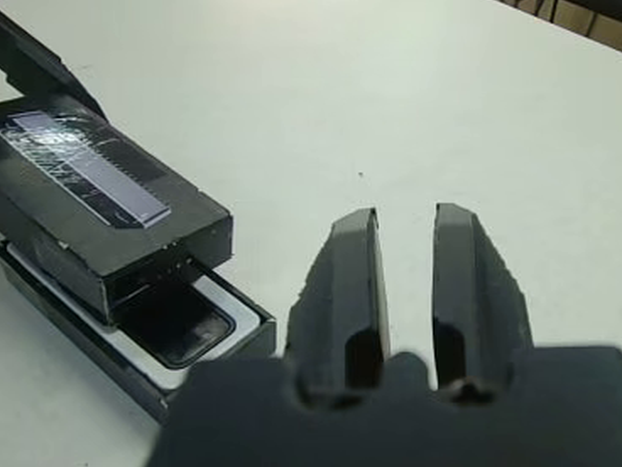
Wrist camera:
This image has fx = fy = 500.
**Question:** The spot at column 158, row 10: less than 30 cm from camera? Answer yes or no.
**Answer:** no

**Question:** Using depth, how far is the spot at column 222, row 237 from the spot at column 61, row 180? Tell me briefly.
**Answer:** Approximately 6 cm.

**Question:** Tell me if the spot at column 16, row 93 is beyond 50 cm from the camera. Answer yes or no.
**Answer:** no

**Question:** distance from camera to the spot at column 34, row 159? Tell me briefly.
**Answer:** Around 22 cm.

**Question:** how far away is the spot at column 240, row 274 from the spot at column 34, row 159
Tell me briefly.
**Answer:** 9 cm or so.

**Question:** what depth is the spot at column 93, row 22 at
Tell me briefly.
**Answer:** It's about 45 cm away.

